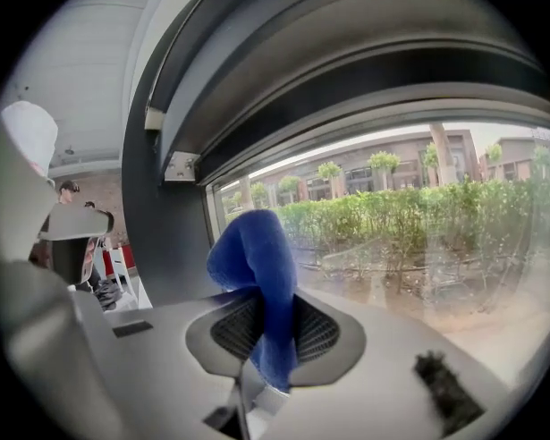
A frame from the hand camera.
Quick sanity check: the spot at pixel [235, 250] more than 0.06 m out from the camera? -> Yes.
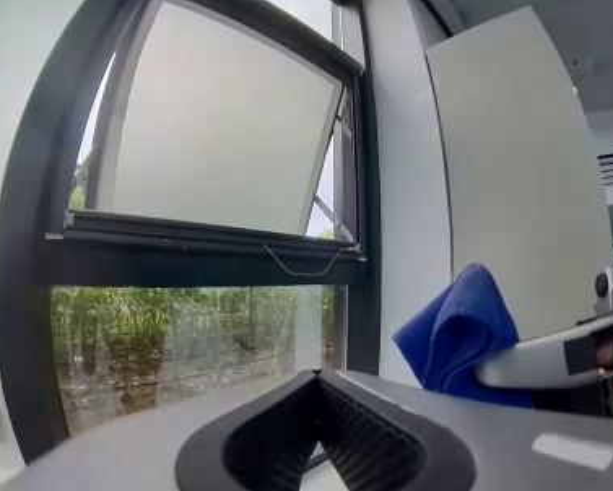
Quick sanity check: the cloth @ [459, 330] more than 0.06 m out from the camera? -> Yes.
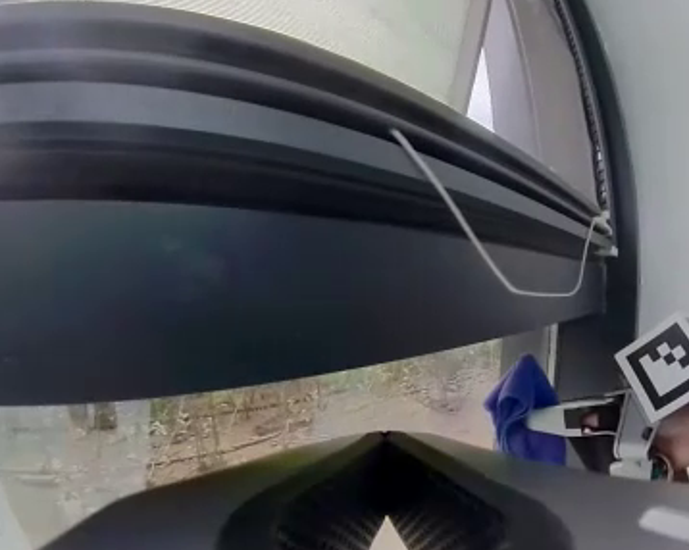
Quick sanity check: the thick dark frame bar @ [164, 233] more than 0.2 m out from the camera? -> No.
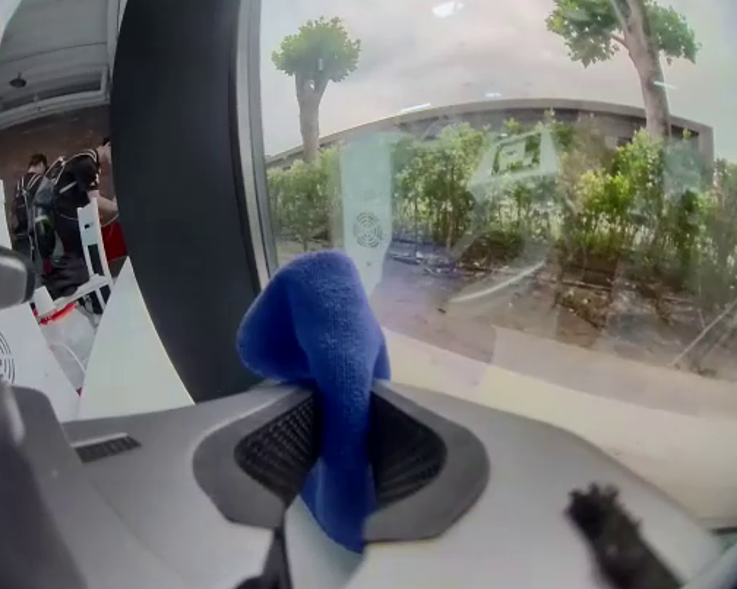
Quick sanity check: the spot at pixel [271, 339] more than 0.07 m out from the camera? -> Yes.
